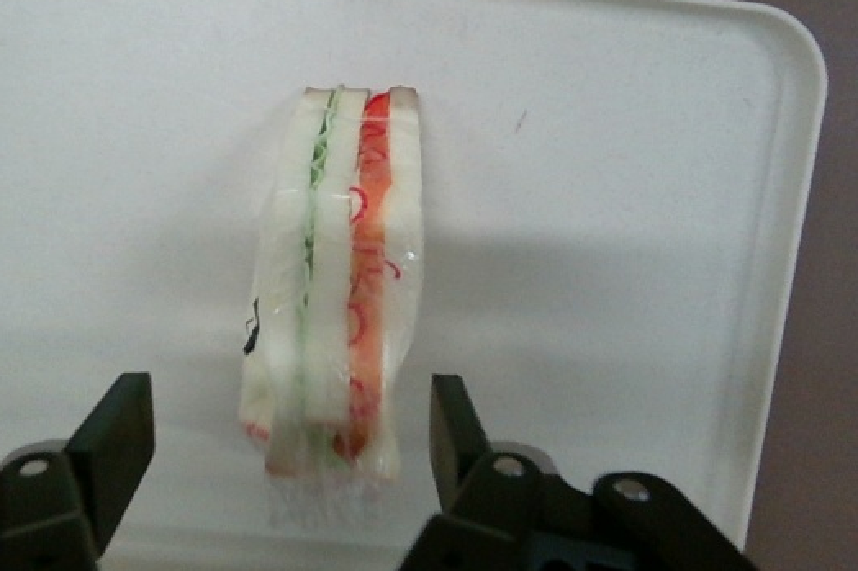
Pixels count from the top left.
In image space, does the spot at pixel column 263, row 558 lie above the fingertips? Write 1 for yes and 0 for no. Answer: 0.
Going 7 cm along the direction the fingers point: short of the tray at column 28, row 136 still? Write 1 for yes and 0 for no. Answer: 1
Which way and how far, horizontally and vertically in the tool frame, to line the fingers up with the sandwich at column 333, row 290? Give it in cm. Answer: Right by 1.0 cm, then up by 2.2 cm.
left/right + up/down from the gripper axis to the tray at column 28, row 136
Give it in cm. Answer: Left by 11.3 cm, then up by 5.9 cm.
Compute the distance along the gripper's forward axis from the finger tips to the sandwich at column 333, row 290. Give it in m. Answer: 0.019 m.
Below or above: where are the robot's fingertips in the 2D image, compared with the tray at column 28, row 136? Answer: Below.
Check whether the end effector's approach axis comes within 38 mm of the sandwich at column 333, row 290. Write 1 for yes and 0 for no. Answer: 1
